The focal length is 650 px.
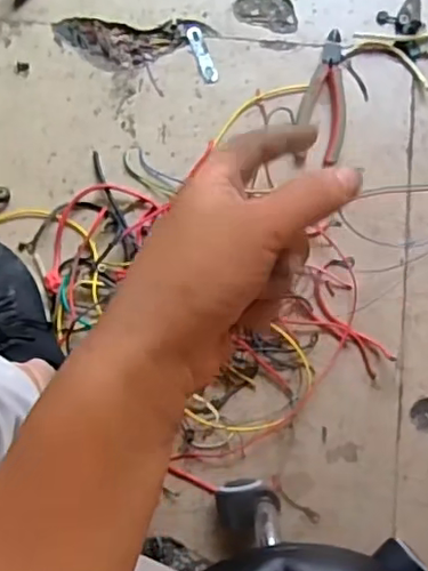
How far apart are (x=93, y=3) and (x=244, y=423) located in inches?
19.36

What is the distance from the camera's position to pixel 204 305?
0.842 ft

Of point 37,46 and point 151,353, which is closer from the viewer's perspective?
point 151,353

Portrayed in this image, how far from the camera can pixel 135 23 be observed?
29.35 inches

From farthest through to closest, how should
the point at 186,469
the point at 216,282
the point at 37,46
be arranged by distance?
1. the point at 37,46
2. the point at 186,469
3. the point at 216,282

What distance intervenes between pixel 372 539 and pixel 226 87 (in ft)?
1.674

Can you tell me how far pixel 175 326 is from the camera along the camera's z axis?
25.6 cm

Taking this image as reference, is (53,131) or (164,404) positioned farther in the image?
(53,131)

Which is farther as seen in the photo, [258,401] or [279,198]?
[258,401]

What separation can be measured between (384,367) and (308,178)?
455 mm

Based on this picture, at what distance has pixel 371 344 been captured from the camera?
689 mm

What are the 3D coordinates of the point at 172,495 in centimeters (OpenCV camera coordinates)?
(-4.2, 21.6, 67.3)

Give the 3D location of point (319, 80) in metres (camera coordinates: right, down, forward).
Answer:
(0.116, -0.225, 0.718)

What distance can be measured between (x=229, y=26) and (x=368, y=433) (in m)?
0.474

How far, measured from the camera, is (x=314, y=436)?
2.243 feet

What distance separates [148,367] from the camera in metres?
0.257

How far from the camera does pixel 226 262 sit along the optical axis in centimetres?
25.4

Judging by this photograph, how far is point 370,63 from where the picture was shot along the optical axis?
723 mm

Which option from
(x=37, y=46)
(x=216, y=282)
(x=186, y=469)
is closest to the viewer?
(x=216, y=282)

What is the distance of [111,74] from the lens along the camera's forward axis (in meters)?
0.739

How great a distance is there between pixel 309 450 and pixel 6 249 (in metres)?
0.380

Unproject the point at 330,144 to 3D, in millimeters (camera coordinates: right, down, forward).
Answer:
(129, -155, 717)

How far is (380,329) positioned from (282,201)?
1.500 ft
